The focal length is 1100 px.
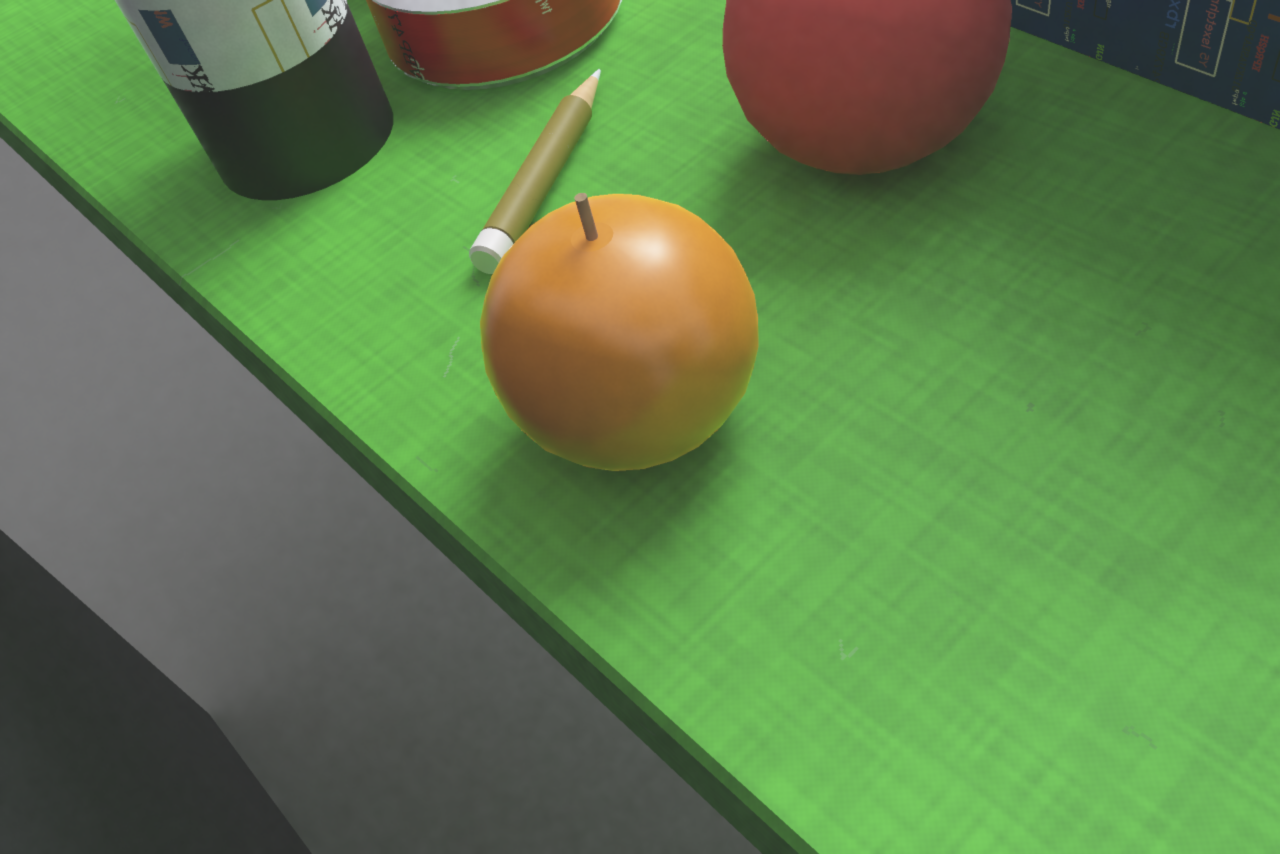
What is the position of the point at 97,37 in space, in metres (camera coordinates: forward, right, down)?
(0.440, -0.217, -0.156)

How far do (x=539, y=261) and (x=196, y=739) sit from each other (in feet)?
3.21

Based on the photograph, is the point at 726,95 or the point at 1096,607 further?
the point at 726,95

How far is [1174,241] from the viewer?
0.869ft

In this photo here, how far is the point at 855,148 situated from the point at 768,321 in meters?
0.05

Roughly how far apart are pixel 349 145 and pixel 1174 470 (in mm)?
250

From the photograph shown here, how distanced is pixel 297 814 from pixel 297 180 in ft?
3.28

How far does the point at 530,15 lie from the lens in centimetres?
34.2

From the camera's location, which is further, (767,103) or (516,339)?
(767,103)

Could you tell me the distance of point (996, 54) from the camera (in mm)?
266

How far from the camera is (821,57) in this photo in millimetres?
256

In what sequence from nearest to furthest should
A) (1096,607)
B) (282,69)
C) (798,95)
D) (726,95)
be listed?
(1096,607)
(798,95)
(282,69)
(726,95)

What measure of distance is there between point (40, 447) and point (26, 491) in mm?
81

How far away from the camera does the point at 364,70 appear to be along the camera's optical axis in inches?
13.39

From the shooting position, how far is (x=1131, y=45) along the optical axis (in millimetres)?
301

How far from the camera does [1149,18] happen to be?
0.957 ft

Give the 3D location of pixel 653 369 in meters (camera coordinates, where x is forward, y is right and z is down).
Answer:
(0.213, 0.003, -0.011)

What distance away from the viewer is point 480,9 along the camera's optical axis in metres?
0.34

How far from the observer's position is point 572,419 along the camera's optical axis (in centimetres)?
21.9

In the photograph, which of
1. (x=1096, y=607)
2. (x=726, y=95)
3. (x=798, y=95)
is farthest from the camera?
(x=726, y=95)

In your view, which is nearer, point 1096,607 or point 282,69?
point 1096,607

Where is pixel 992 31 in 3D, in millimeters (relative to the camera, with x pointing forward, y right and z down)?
(261, 84, -94)

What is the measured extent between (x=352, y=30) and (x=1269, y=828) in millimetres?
307
